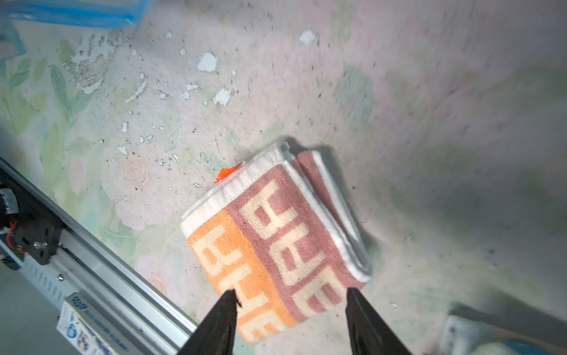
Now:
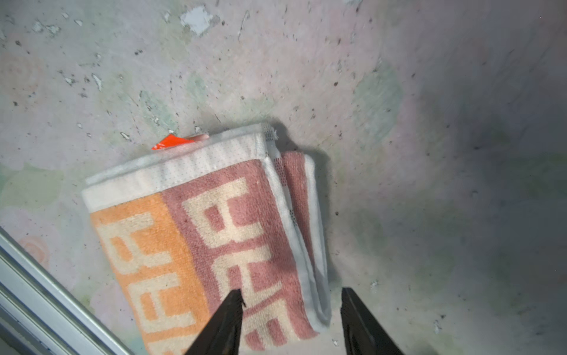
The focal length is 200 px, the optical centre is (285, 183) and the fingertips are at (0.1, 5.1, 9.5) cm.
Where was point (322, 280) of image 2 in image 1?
[356, 243]
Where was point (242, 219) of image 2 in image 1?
[279, 208]
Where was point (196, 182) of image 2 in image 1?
[244, 193]
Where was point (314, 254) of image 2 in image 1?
[343, 223]
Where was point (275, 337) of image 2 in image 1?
[331, 297]
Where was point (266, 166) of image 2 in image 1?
[286, 166]
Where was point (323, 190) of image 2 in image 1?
[336, 173]
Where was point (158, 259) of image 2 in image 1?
[233, 257]
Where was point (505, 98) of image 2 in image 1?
[458, 47]
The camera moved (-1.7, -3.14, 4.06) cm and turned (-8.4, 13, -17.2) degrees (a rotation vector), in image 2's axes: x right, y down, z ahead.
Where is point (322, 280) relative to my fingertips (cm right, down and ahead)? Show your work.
In image 1: (356, 243)
Lens distortion: small
Corrected for the turn = (356, 243) rotated by (8.4, -13, 17.2) degrees = (292, 221)
Parallax in y = 221 - 280 = -59 px
Pixels from centre = 221 - 183 = 38 px
Depth = (focal length * move down - pixels from centre * move ahead) / parallax = (200 * (-3.14) - 38 * 4.06) / (-59) = (-628 - 154.28) / (-59) = -782.28 / (-59) = 13.3 cm
Right of the camera ~ 2.4 cm
Down from the camera ~ 6.0 cm
Offset = (right, down, depth) - fingertips = (2.4, 6.0, 13.3) - (0.1, 5.1, 9.5) = (2.3, 0.9, 3.8) cm
Between the fingers? no
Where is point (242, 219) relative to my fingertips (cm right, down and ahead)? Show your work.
In image 1: (279, 208)
Lens distortion: small
Corrected for the turn = (279, 208) rotated by (8.4, -13, 17.2) degrees = (230, 169)
Parallax in y = 169 - 219 = -50 px
Pixels from centre = 169 - 183 = -14 px
Depth = (focal length * move down - pixels from centre * move ahead) / parallax = (200 * (-3.14) - (-14) * 4.06) / (-50) = (-628 - (-56.84)) / (-50) = -571.16 / (-50) = 11.4 cm
Right of the camera ~ -2.5 cm
Down from the camera ~ 1.9 cm
Offset = (right, down, depth) - fingertips = (-2.5, 1.9, 11.4) - (0.1, 5.1, 9.5) = (-2.6, -3.2, 1.9) cm
Between the fingers? no
